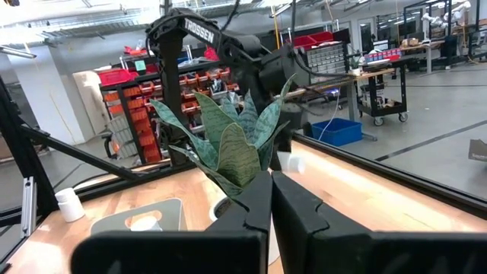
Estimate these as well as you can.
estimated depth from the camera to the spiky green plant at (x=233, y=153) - 25.9cm
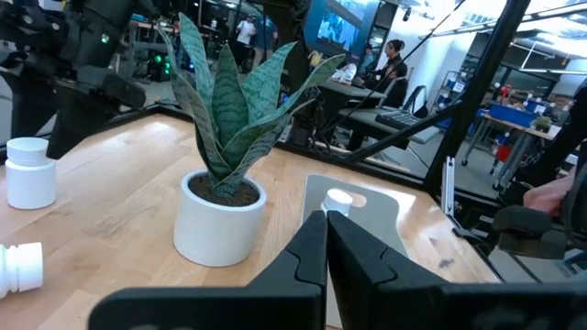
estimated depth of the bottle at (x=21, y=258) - 22.6cm
